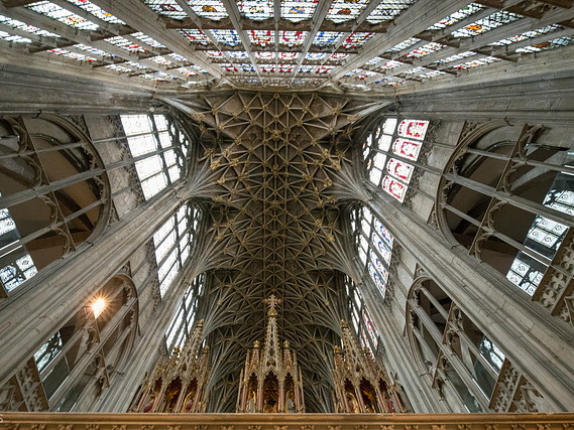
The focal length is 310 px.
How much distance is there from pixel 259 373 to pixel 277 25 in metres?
10.5

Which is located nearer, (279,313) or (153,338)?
(153,338)

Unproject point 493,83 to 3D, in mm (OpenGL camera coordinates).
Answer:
(5812, 3711, -8640)

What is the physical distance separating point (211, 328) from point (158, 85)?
16310 millimetres

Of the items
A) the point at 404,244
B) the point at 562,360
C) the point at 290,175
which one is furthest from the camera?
the point at 290,175

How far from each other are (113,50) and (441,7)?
29.6ft

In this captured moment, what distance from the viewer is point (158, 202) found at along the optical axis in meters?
14.8

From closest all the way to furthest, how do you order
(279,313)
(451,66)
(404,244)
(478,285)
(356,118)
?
(478,285) → (451,66) → (404,244) → (356,118) → (279,313)

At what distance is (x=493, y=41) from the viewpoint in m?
7.55

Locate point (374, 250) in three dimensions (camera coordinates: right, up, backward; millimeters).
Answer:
(5056, -2035, -17755)

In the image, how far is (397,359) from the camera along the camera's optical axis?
13747 millimetres

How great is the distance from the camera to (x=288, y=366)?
24.1 feet

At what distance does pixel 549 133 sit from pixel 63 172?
53.0ft

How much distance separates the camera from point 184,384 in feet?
21.6

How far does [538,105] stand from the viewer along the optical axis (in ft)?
24.8

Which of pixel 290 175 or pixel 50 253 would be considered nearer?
pixel 50 253

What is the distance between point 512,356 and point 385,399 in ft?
10.0

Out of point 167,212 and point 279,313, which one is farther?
point 279,313

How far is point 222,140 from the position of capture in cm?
2008

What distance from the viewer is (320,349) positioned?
25.0 metres

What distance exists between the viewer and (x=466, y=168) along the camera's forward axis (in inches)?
455

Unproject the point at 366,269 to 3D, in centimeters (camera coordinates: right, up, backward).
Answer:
(493, -337, -1908)

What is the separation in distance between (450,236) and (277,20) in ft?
32.0
